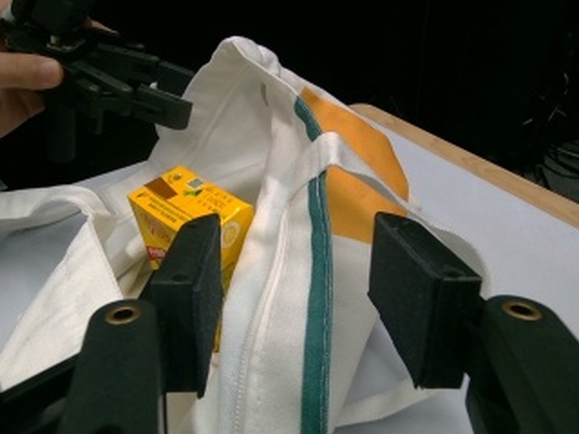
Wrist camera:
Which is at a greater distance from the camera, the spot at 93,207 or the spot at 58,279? The spot at 93,207
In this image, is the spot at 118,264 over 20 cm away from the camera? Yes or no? Yes
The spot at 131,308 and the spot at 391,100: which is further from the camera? The spot at 391,100
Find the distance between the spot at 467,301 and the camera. 7.3 cm
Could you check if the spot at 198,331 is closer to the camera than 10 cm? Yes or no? Yes
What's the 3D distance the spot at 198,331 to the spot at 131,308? 1.3 cm
